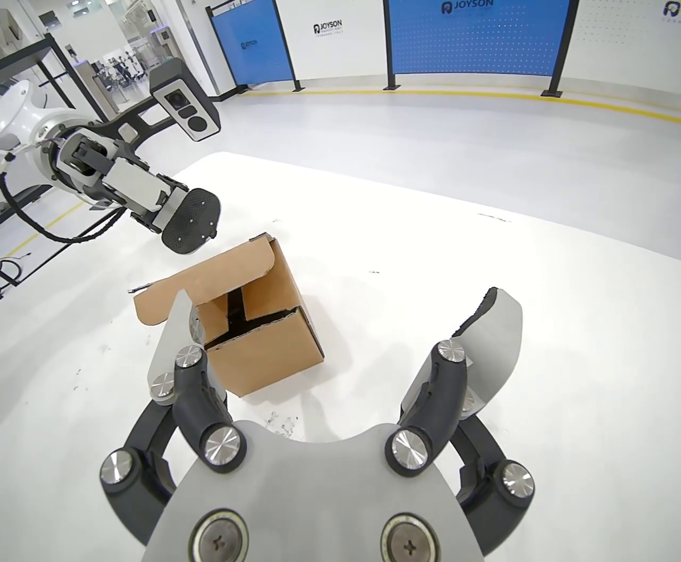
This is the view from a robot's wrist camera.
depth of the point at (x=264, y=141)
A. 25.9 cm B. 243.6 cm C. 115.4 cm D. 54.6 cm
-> B
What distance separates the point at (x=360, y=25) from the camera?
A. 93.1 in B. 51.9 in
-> A
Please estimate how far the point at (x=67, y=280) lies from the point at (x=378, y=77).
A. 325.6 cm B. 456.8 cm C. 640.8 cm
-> A
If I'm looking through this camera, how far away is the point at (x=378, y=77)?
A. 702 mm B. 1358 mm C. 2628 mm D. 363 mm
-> C
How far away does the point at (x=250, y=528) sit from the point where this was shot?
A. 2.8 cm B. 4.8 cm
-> B
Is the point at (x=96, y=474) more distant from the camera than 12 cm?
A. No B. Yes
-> B
